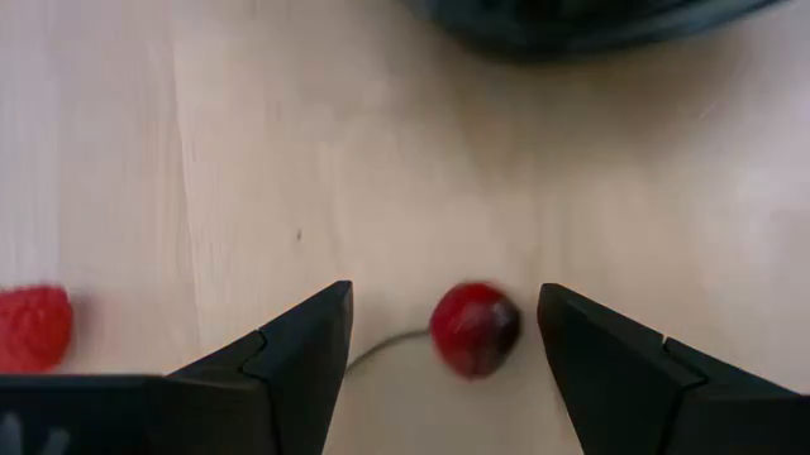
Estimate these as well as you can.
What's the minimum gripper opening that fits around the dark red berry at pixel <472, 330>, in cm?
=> 2.5 centimetres
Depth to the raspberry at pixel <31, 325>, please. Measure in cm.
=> 12.3 centimetres
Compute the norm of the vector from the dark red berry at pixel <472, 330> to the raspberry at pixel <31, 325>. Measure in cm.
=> 13.2 centimetres
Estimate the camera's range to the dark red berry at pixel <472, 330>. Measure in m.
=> 0.112 metres
